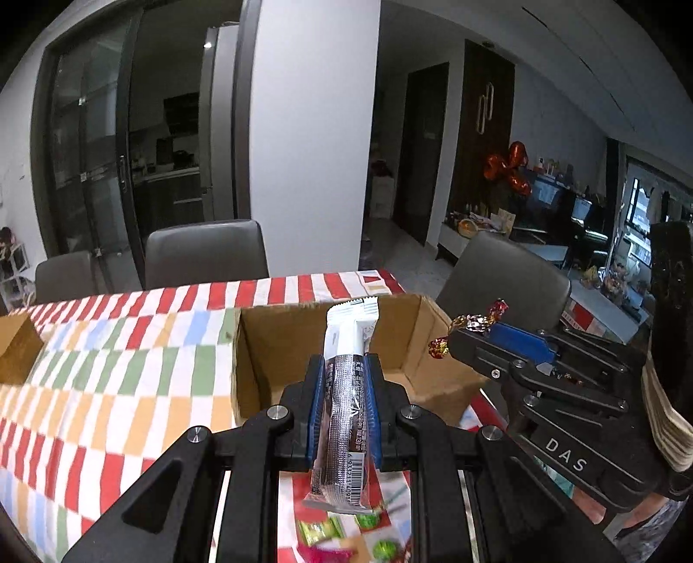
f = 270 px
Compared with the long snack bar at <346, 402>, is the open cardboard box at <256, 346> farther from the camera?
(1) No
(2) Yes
2
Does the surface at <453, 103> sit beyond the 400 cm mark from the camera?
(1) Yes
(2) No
2
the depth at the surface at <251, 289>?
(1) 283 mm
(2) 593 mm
2
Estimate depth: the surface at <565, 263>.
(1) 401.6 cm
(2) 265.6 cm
2
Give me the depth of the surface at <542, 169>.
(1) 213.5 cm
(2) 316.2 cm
1
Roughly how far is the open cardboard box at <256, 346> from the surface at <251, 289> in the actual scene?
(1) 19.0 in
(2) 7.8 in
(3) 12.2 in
3
